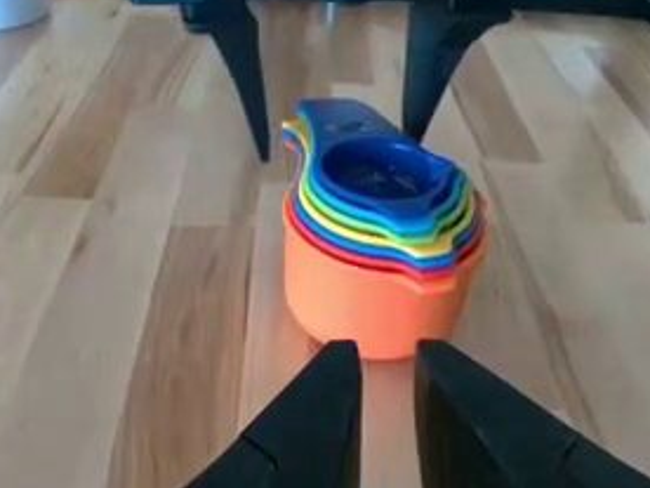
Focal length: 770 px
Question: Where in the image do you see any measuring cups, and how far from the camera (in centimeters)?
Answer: (385,239), 28.5 cm

